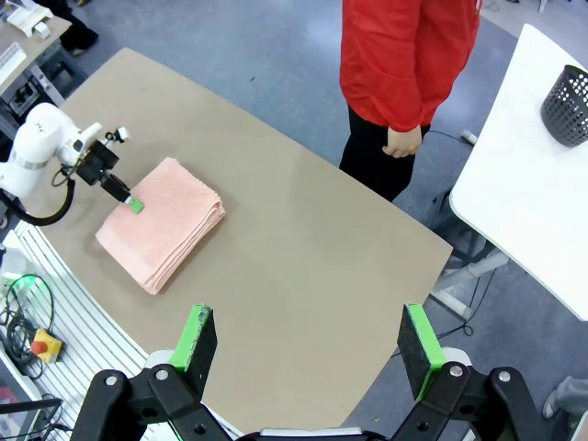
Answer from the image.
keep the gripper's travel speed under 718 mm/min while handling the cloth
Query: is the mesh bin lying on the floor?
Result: no, it's on the white table
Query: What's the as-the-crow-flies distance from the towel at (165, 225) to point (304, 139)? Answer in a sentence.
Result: That's roughly 1303 mm.
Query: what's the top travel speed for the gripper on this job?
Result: 718 mm/min
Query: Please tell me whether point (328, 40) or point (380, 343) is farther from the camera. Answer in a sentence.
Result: Point (328, 40) is further.
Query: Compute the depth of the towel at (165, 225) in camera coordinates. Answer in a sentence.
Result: The camera is 665 mm from the towel at (165, 225).
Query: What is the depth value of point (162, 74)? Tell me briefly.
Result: Around 876 mm.
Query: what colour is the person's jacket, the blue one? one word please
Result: red
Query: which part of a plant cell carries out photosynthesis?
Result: the chloroplast
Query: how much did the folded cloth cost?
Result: can't tell from the photo
